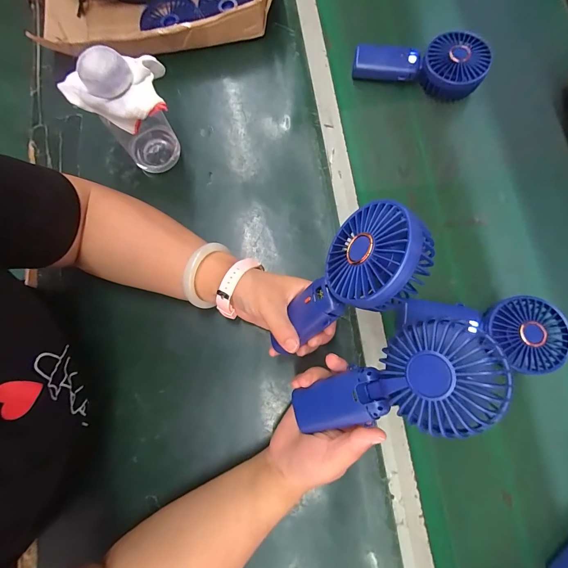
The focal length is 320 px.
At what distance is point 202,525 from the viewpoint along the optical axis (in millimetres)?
298

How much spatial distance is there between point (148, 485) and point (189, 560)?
10.5cm

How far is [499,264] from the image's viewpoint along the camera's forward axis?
16.91 inches

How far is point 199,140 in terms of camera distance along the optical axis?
0.449m

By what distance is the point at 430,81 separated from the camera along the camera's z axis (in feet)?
1.481

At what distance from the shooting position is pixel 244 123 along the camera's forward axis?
1.504 ft

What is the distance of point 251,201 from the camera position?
0.430 meters

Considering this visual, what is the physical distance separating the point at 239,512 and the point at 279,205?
0.343m

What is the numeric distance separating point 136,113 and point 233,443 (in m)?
0.362

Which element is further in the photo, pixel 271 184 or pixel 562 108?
pixel 562 108

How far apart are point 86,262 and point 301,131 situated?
319mm

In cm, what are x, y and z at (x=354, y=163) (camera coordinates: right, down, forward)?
(10.3, -17.6, 46.9)

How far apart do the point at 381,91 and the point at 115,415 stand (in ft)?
1.867

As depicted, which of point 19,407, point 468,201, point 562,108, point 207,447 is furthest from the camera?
point 562,108

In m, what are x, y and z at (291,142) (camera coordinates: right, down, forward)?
(0.010, -0.194, 0.440)

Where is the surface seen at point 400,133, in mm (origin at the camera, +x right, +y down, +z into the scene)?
(169, -218, 466)

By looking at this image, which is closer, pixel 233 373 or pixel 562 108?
pixel 233 373

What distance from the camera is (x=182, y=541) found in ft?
0.952

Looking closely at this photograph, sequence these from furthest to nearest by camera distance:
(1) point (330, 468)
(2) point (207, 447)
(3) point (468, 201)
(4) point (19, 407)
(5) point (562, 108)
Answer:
(5) point (562, 108) → (3) point (468, 201) → (2) point (207, 447) → (1) point (330, 468) → (4) point (19, 407)

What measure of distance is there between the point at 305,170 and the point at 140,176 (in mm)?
224

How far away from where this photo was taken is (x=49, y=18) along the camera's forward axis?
472 millimetres

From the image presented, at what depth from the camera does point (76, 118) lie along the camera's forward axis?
1.492 ft

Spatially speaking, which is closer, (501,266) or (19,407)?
(19,407)
